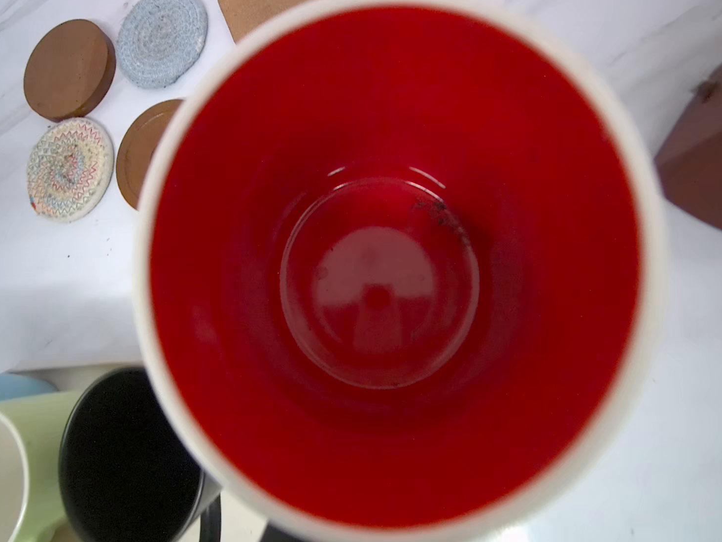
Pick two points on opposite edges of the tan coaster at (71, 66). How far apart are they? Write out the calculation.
Physical size ≈ 10.6 cm
Edge pixels: (39, 114), (99, 28)
Apparent size = √((99 - 39)² + (114 - 28)²) = 105 px
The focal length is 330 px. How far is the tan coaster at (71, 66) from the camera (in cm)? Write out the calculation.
Depth = focal length · physical size / apparent size = 330 · 10.6 / 105 = 33.3 cm
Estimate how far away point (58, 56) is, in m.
0.35
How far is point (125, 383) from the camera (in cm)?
19.7
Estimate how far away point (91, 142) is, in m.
0.33
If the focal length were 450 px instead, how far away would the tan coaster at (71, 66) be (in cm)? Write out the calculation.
Depth = focal length · physical size / apparent size = 450 · 10.6 / 105 = 45.4 cm
